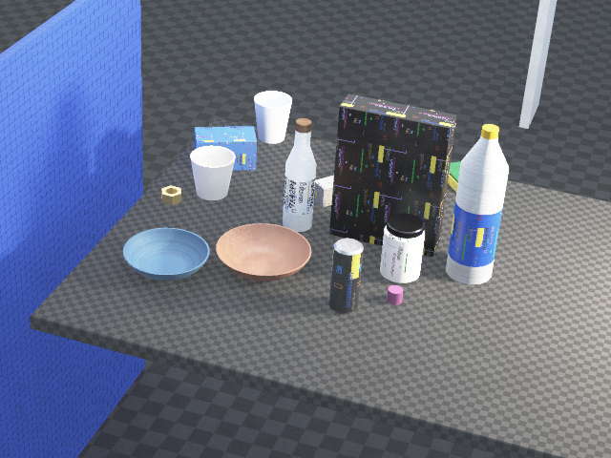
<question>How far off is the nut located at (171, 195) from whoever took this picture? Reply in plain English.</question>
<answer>Its depth is about 2.55m.</answer>
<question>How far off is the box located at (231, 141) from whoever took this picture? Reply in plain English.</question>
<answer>Its depth is about 2.65m.</answer>
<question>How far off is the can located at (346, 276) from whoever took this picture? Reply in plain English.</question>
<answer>Its depth is about 2.22m.</answer>
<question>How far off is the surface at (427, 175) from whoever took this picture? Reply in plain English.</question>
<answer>Its depth is about 2.36m.</answer>
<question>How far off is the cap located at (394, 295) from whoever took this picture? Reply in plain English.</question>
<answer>Its depth is about 2.29m.</answer>
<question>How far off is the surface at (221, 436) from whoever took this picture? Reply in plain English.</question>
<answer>Its depth is about 3.15m.</answer>
